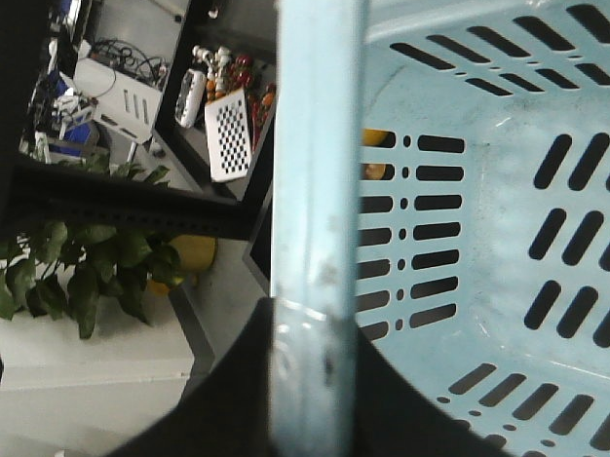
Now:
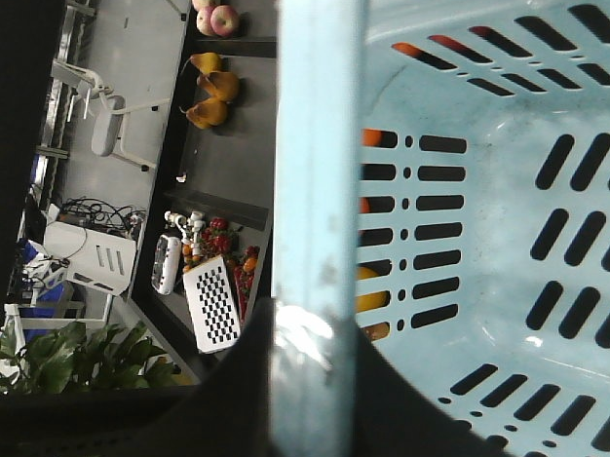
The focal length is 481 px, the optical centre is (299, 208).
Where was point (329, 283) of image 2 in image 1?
moved
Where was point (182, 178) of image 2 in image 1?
[214, 14]
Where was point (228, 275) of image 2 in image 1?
[247, 109]
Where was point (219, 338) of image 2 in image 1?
[231, 169]
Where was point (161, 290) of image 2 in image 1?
[182, 122]
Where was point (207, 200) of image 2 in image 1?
[235, 35]
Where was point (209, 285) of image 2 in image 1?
[227, 117]
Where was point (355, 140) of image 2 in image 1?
moved
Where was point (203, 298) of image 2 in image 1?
[221, 130]
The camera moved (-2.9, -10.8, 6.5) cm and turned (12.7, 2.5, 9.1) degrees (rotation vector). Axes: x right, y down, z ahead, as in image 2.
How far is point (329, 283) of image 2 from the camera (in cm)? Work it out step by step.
Same point in image 1: it moved, so can't triangulate
Depth by eye: about 8.2 cm
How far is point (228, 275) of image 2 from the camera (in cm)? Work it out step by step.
Same point in image 1: (247, 109)
Lens distortion: small
With the camera's turn undone = (247, 109) rotated by (-12.7, -2.5, -9.1) degrees = (220, 227)
Disparity in y = 227 - 275 = -48 px
Pixels from centre = 227 - 208 = 19 px
Depth = (focal length * move down - pixels from centre * move ahead) / disparity = (481 * (-10.8) - 19 * 6.5) / (-48) = (-5194.8 - 123.5) / (-48) = -5318.3 / (-48) = 110.8 cm
